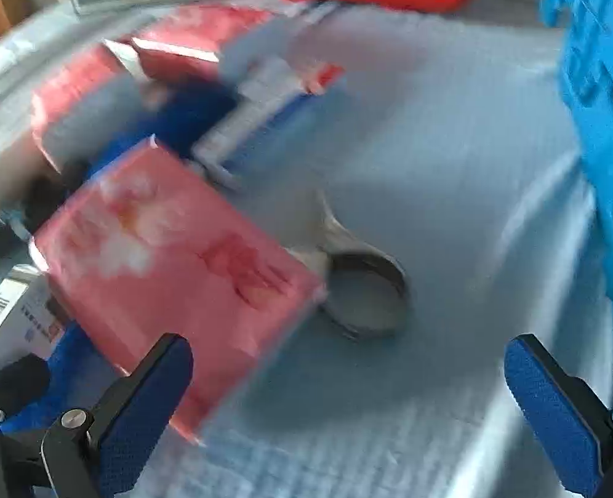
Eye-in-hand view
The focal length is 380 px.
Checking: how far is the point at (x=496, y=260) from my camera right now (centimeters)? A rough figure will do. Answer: 21 centimeters
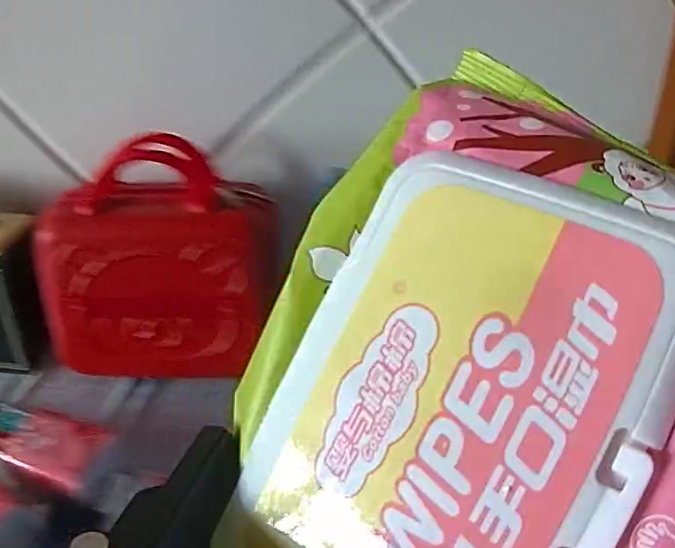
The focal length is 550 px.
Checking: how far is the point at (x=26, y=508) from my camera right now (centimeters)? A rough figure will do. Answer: 43 centimeters
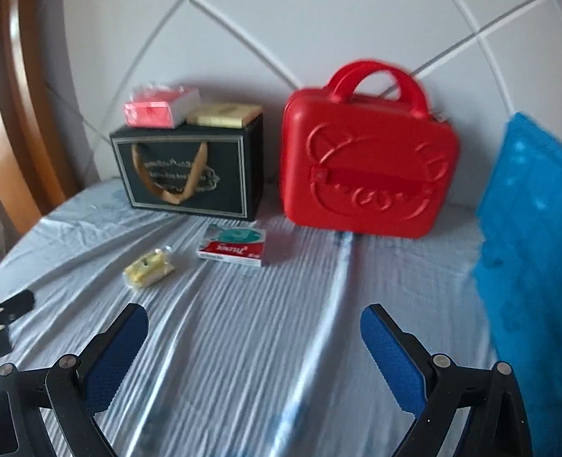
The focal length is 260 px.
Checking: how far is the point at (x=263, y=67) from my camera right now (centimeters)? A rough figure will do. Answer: 42 centimeters
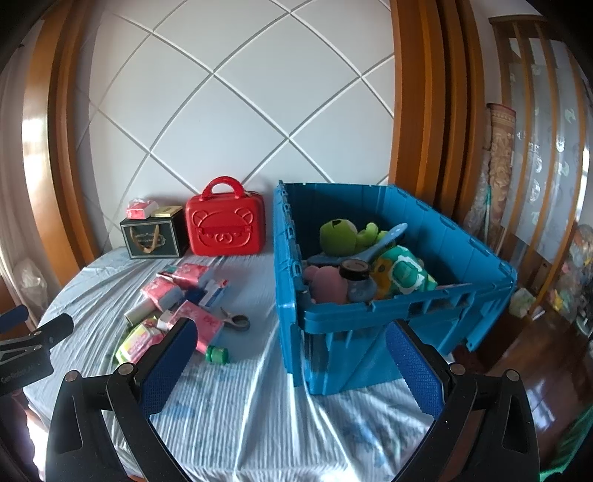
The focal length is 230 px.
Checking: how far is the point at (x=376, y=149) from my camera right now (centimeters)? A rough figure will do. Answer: 86 centimeters
